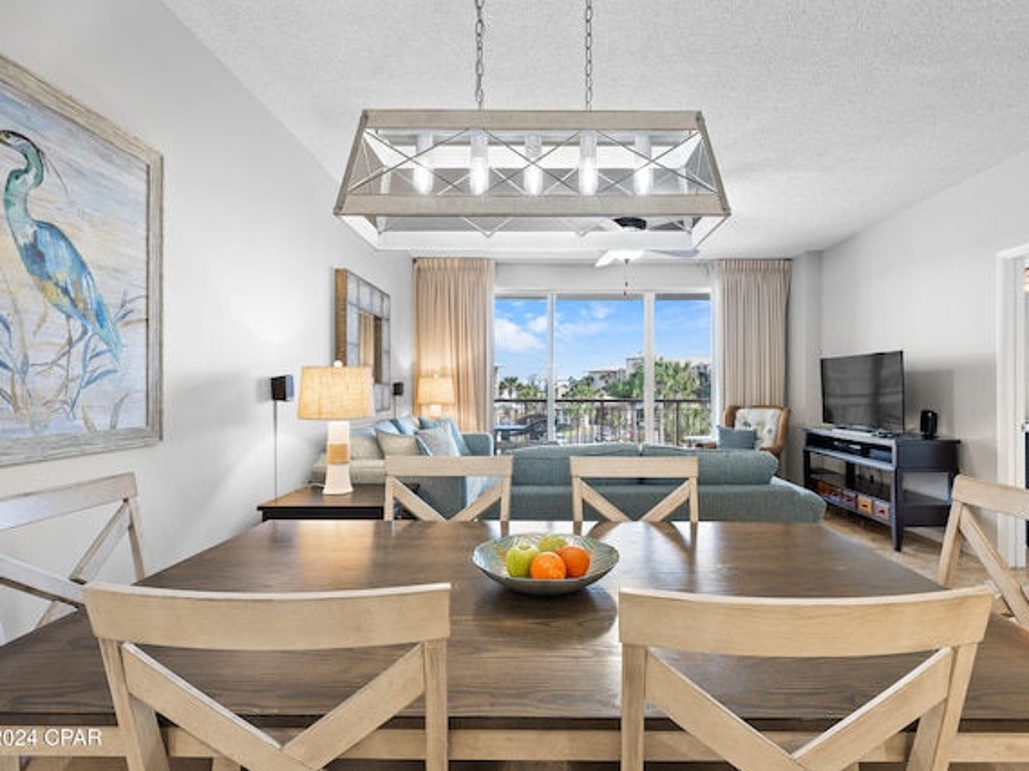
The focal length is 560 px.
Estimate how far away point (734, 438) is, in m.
5.432
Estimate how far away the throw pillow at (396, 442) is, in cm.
348.4
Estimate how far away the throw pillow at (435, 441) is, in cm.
385.2
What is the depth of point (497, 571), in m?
1.298
